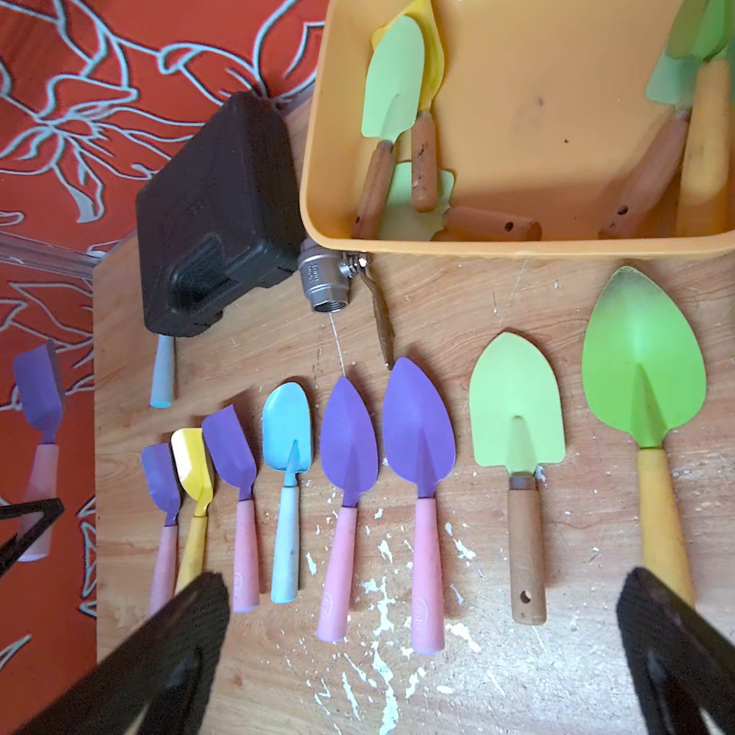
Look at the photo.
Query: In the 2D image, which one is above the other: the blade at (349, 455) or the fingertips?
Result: In the 2D image, the blade at (349, 455) is above the fingertips.
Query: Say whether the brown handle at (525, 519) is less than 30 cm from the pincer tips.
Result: yes
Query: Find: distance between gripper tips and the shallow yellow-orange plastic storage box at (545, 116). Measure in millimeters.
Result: 337 mm from the fingertips.
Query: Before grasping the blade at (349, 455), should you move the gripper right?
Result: no
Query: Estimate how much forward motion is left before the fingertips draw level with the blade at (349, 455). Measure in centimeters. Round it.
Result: Approx. 25 cm.
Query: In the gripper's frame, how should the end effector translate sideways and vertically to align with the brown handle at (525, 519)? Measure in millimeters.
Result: Shift 68 mm right and 134 mm down.
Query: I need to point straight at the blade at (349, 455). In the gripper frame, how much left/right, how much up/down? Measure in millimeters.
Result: Move the gripper 74 mm left and 164 mm down.
